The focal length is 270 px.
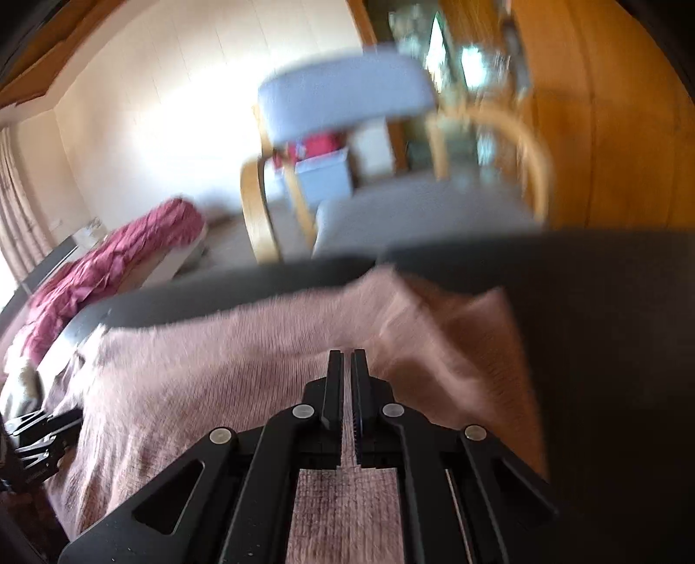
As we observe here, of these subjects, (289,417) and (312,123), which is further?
(312,123)

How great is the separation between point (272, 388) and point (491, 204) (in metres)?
0.501

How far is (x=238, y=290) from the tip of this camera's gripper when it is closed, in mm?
176

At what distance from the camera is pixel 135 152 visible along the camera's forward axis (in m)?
1.921

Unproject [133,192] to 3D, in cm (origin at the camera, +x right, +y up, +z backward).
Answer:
(-239.5, 112.6, -218.9)

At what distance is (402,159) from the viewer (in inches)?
84.06

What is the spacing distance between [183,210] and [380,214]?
171.8 cm

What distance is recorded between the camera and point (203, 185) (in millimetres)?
2265

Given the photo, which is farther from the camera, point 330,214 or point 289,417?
point 330,214

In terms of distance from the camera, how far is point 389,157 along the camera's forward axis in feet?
6.968

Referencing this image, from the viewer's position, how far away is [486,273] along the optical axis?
7.60 inches

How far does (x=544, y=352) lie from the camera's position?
0.124 m

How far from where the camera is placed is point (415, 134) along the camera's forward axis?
2.177 m

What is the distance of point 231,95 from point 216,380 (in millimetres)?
2575

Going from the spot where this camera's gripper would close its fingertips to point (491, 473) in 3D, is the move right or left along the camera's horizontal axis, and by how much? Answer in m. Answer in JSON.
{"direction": "right", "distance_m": 0.037}

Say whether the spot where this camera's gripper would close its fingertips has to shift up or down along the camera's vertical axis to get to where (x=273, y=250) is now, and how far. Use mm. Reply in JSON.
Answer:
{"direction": "up", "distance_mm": 91}

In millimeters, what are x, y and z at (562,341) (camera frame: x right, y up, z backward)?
(137, -31, -123)

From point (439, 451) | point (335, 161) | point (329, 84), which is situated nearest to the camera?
point (439, 451)

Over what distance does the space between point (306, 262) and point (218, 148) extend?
248.5cm

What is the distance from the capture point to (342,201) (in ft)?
2.132

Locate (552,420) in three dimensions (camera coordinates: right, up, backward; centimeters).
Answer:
(10.5, -6.5, -9.2)

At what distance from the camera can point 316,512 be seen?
83 mm

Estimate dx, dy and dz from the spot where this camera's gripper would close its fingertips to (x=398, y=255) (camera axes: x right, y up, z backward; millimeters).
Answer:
(50, 70, -114)

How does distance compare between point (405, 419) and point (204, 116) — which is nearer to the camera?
point (405, 419)

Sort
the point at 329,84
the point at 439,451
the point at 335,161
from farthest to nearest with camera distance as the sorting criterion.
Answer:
the point at 335,161 → the point at 329,84 → the point at 439,451

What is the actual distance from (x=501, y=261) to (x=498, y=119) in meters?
0.368

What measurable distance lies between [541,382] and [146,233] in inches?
70.46
